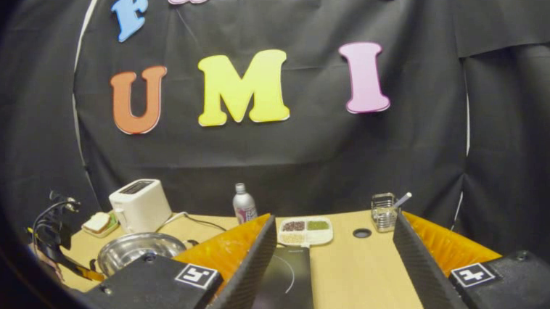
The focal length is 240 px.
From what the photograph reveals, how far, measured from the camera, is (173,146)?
91.7 centimetres

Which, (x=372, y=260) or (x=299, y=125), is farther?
(x=299, y=125)

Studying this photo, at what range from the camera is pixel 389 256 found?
473mm

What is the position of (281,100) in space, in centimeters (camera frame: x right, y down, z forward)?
(1.9, -22.8, 85.2)

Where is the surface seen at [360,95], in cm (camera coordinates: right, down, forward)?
(30.5, -24.1, 76.9)

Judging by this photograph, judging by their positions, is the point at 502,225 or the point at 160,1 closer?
the point at 502,225

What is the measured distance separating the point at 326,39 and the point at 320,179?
0.616 meters

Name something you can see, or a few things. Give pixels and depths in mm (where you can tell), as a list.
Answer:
- cooktop [286, 296]: 379 mm
- pot [138, 249]

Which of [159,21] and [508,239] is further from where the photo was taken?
[159,21]

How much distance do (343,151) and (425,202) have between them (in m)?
0.440

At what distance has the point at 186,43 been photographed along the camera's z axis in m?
0.836

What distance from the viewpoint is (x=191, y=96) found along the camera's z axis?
885 mm

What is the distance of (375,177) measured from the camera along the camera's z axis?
832 millimetres

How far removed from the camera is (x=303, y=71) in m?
0.818

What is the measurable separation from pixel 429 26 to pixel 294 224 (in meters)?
1.018

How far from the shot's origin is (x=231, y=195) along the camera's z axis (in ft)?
3.051

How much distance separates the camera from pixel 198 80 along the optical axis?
87.8 centimetres

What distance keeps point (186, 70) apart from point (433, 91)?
100.6 centimetres
